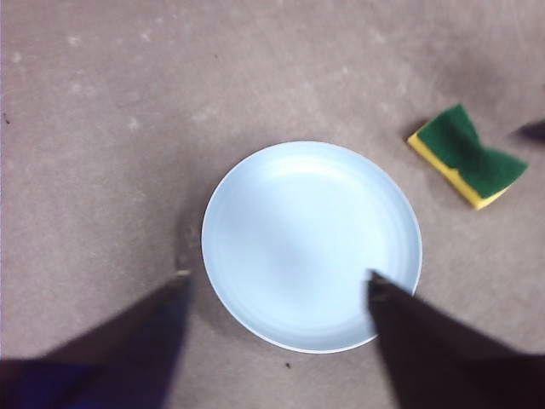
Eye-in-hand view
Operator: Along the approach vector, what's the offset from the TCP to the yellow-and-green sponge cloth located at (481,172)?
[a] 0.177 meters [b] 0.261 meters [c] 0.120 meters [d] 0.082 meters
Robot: [b] 0.261 meters
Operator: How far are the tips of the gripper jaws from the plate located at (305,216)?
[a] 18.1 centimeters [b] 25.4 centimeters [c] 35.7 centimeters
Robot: [b] 25.4 centimeters
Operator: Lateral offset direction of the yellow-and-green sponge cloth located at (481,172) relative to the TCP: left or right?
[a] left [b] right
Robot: [b] right
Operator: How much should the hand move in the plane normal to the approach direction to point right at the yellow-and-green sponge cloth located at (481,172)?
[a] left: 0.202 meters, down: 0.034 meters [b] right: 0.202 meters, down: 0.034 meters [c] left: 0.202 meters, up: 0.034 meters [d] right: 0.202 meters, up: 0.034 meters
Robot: [b] right: 0.202 meters, down: 0.034 meters
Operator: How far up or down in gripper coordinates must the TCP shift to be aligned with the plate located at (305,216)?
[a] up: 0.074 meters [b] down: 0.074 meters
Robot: [b] down: 0.074 meters
